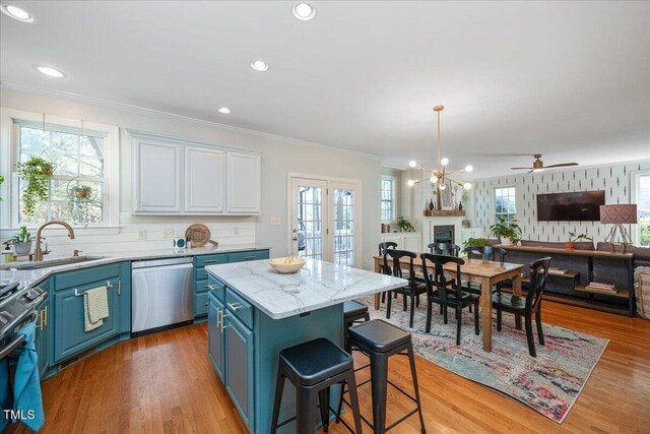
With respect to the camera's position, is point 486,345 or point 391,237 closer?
point 486,345

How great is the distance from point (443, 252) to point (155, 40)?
3.73 metres

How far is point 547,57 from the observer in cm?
223

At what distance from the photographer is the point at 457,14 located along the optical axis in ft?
5.77

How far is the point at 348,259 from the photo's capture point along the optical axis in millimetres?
5293

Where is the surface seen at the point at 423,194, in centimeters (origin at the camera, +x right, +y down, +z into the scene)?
(254, -58, 699)

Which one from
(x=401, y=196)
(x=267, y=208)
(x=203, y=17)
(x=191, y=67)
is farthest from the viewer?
(x=401, y=196)

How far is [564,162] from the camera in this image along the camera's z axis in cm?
641

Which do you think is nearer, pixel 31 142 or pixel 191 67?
pixel 191 67

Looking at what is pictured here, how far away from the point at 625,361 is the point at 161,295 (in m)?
4.64

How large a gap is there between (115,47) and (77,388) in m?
2.67

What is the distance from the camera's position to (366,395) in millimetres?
2025

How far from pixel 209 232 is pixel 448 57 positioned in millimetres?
3405

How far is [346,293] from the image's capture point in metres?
1.54

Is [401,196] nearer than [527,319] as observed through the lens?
No

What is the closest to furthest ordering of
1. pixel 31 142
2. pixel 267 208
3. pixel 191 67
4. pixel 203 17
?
1. pixel 203 17
2. pixel 191 67
3. pixel 31 142
4. pixel 267 208

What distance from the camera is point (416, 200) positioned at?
23.2 ft

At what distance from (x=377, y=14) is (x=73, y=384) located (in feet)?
11.6

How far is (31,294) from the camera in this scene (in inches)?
65.2

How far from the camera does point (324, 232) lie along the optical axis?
4.91 meters

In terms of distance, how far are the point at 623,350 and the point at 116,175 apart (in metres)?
5.74

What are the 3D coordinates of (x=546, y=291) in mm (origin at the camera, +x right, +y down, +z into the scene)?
(3688, 1232, 4488)

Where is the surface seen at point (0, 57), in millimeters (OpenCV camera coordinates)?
(-2696, -1325, 2244)
